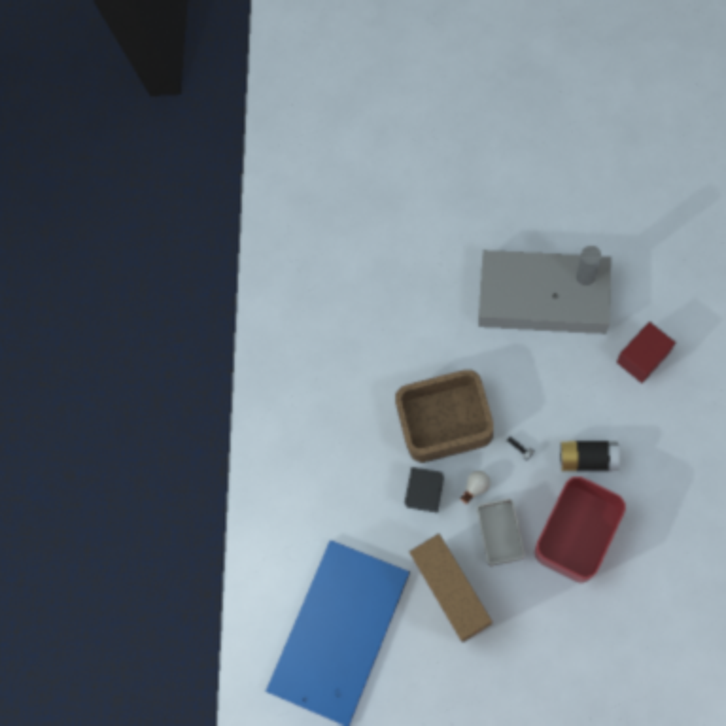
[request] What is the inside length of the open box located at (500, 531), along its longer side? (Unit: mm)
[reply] 60 mm
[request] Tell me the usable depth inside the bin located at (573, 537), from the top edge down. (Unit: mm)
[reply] 49 mm
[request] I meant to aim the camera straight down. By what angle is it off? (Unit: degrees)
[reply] 20 degrees
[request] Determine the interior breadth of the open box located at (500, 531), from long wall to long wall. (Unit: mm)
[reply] 36 mm
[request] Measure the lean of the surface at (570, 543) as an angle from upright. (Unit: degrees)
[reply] 90 degrees
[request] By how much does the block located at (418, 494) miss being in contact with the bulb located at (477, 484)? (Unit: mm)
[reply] 21 mm
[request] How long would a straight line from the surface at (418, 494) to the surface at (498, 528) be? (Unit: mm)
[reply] 94 mm
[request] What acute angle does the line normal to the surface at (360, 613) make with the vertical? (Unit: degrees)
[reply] 0 degrees
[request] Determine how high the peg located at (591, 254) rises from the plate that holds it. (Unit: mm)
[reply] 59 mm
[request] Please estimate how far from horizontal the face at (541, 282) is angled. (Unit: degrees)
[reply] 0 degrees
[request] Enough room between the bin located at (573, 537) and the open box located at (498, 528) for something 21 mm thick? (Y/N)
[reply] N
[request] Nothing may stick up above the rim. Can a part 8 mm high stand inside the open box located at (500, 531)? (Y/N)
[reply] Y
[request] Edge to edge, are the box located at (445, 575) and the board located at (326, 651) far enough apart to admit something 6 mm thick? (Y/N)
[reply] Y
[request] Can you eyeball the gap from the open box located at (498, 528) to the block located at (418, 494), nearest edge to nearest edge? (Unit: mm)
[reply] 41 mm
